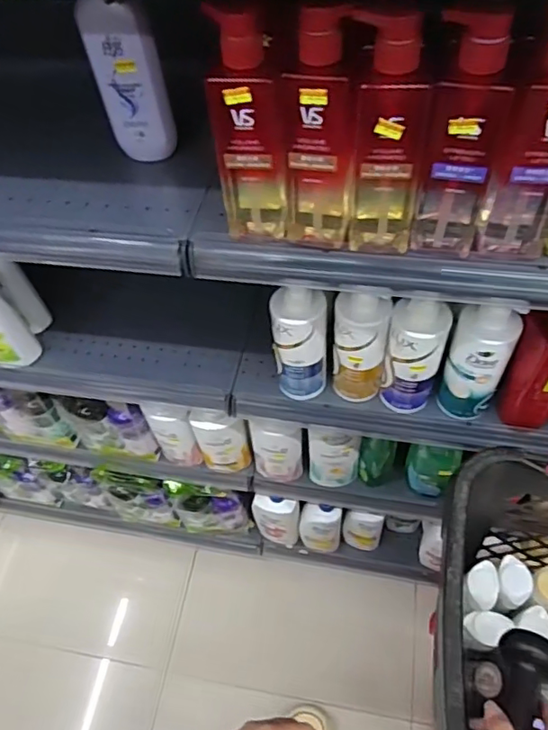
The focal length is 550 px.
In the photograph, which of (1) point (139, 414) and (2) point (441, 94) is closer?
(2) point (441, 94)

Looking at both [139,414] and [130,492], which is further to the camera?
[130,492]

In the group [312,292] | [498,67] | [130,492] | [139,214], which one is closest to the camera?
[498,67]

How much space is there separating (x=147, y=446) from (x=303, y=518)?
39.8cm

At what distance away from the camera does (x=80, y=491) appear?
53.88 inches

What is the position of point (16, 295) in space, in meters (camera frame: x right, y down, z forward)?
(-0.422, -0.114, 0.895)

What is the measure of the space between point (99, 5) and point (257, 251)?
0.929 ft

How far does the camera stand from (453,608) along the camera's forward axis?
1.886ft

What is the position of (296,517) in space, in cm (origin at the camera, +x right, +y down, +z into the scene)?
(5.2, 35.2, 126.1)

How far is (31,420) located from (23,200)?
599 millimetres

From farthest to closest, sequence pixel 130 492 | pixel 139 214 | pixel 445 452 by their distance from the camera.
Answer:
1. pixel 130 492
2. pixel 445 452
3. pixel 139 214

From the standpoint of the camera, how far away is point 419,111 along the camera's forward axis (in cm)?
43.9

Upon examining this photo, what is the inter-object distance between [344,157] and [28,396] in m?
0.826

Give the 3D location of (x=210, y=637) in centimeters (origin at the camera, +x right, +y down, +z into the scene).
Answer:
(-15.9, 68.0, 136.2)

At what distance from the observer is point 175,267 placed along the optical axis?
61.3cm

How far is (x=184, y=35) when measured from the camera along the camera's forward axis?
64.7cm

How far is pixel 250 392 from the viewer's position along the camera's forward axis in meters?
0.877

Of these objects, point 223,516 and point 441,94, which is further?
point 223,516

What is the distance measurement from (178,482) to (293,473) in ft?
0.906

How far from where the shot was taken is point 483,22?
40.2 centimetres

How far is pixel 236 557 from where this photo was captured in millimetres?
1451

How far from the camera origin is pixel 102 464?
1.218 metres

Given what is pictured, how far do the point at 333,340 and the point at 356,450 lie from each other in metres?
0.311
